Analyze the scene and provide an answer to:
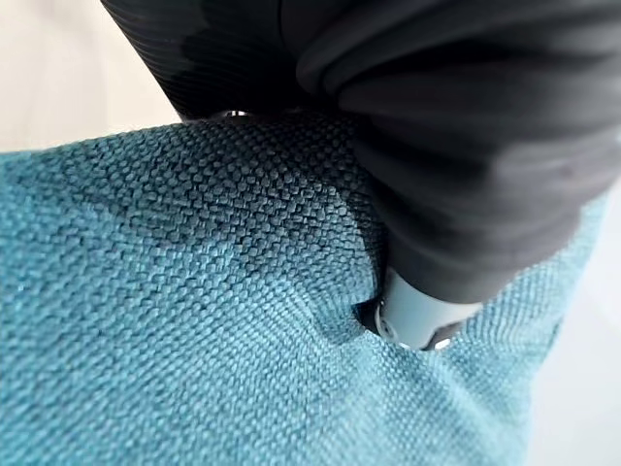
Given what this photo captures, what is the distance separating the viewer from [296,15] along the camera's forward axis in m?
0.054

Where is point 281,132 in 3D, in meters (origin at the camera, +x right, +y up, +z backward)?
(-0.008, 0.028, -0.071)

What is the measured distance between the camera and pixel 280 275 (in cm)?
7.3

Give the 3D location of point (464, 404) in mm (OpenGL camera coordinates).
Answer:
(50, -53, -104)

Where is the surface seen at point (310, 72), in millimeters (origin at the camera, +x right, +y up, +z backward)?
(-1, 35, -61)

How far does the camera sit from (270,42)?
0.214 ft

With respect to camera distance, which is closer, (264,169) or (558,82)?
(558,82)

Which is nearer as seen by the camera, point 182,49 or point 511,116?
point 511,116

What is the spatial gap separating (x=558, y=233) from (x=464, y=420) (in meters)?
0.076

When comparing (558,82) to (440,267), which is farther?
(440,267)

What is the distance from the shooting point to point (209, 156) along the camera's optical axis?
6.8cm

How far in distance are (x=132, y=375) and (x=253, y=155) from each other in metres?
0.058

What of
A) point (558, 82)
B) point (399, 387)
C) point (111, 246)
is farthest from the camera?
point (399, 387)

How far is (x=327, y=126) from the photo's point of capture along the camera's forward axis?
0.072 metres

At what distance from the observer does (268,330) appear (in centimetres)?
7.9

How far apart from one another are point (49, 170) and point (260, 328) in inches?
2.29

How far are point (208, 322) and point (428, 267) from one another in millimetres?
53

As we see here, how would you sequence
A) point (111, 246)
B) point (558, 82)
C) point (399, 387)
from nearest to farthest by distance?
point (558, 82) → point (111, 246) → point (399, 387)

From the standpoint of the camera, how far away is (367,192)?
7.2 centimetres

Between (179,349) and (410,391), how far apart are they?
2.89 inches

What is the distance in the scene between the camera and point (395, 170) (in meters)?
0.061

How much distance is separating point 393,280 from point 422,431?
6.0 centimetres

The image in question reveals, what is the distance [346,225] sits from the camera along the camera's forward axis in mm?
73
